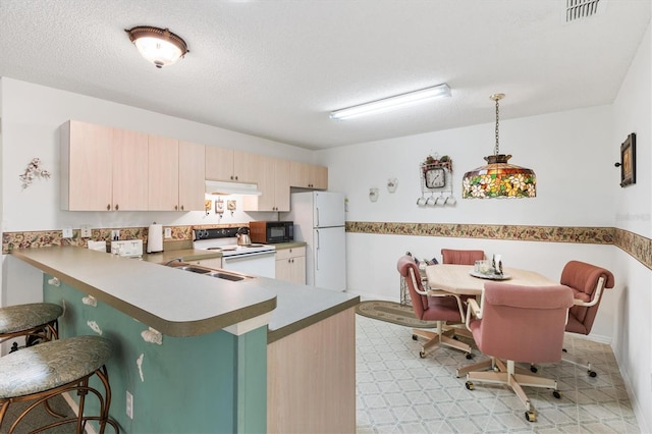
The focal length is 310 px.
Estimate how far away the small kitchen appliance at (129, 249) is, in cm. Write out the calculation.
Endpoints: (110, 248), (143, 248)
Actual span ~ 33.6 cm
Span in the image = 143 - 110 = 33 px
Depth = focal length * actual span / span in the image = 310 * 33.6 / 33 = 315.6 cm
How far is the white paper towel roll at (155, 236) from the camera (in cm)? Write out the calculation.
Endpoints: (154, 223), (154, 252)
Actual span ~ 33.2 cm
Span in the image = 252 - 223 = 29 px
Depth = focal length * actual span / span in the image = 310 * 33.2 / 29 = 354.9 cm
